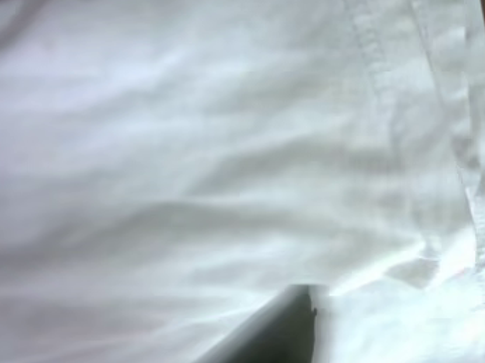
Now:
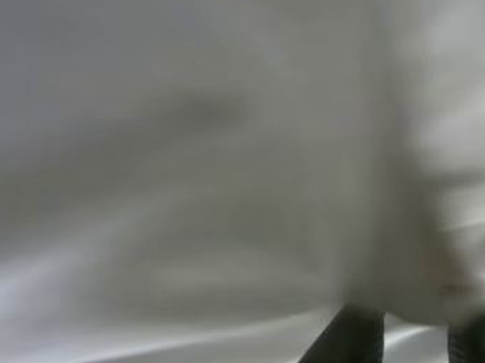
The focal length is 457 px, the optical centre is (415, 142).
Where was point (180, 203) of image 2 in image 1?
[303, 197]
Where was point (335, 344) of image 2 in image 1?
on the gripper
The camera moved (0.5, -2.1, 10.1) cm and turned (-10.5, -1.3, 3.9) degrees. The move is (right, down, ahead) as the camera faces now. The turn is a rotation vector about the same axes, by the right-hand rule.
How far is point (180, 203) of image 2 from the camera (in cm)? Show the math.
In image 1: (303, 197)
Lens distortion: small
Corrected for the turn = (303, 197) rotated by (10.5, 1.3, -3.9) degrees = (316, 120)
Shift in x = 316 - 180 = 136 px
Pixels from centre = 316 - 415 = -99 px
Depth = (focal length * move right - pixels from centre * move ahead) / shift = (457 * 0.5 - (-99) * 10.1) / 136 = (228.5 - (-999.9)) / 136 = 1228.4 / 136 = 9.0 cm
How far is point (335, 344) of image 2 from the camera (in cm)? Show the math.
In image 1: it moves with the camera, so can't triangulate
Estimated depth: about 6.7 cm
